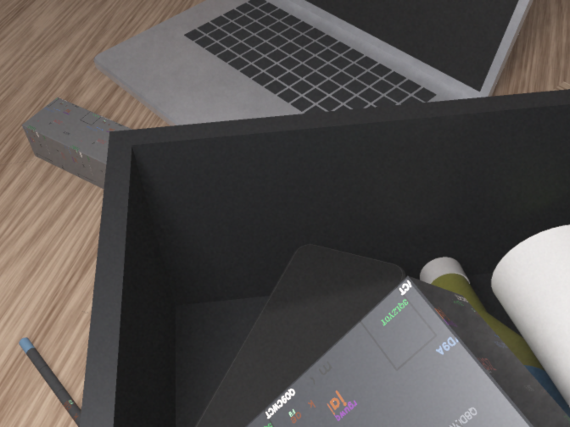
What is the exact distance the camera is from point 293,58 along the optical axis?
68.0 cm

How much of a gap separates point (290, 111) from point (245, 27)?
6.05 inches

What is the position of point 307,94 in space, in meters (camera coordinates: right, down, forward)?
(0.022, -0.119, 0.640)

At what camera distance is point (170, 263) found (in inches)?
17.77

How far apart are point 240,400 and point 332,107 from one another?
1.173ft

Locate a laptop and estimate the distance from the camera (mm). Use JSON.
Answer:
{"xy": [314, 56], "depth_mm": 684}

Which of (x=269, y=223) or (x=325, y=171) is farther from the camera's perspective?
(x=269, y=223)

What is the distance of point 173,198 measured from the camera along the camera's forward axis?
1.321ft

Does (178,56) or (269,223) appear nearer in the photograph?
(269,223)

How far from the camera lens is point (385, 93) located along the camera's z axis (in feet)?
2.099

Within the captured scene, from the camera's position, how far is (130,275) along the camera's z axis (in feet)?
1.058

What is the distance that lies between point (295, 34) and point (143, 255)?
41.7 cm

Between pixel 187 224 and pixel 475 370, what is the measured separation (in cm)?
25.6

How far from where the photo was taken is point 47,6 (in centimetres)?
78.5

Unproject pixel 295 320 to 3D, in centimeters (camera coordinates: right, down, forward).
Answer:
(0.6, 6.2, 37.2)

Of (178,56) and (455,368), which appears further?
(178,56)

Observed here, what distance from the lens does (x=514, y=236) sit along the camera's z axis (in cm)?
47.3

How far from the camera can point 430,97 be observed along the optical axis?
632 mm
